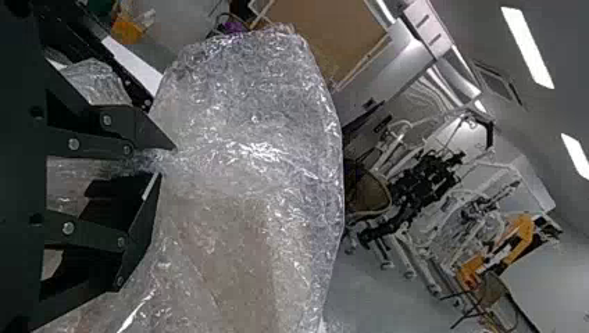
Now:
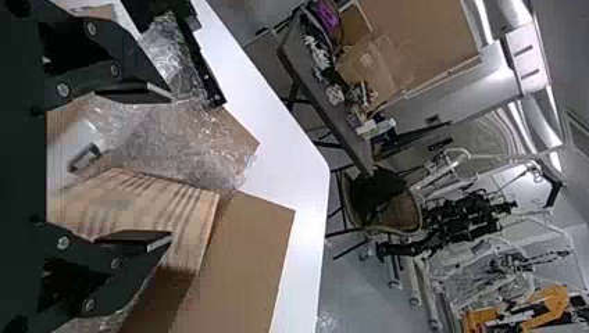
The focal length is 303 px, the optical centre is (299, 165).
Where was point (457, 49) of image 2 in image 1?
[367, 33]
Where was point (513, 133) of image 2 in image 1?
[439, 95]
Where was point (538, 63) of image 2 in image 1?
[437, 27]
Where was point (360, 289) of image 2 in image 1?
[357, 281]
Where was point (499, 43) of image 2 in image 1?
[401, 20]
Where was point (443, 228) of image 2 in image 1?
[412, 196]
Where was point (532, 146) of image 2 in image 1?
[458, 101]
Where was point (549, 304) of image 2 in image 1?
[520, 233]
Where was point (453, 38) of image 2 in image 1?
[361, 25]
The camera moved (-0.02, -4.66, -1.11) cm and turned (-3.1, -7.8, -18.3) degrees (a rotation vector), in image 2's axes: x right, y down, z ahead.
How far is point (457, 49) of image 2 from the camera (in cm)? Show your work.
Match in image 1: (367, 33)
Lens distortion: small
With the camera's turn undone = (367, 33) rotated by (3.1, 7.8, 18.3) degrees = (458, 43)
Parallax in y = 43 - 49 = -6 px, too small to triangulate
Estimated depth ≈ 318.4 cm
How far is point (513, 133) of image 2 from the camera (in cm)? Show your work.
Match in image 1: (439, 95)
Lens distortion: small
With the camera's turn undone = (439, 95) rotated by (3.1, 7.8, 18.3) degrees = (514, 130)
Parallax in y = 130 - 133 = -3 px, too small to triangulate
Estimated depth ≈ 439.9 cm
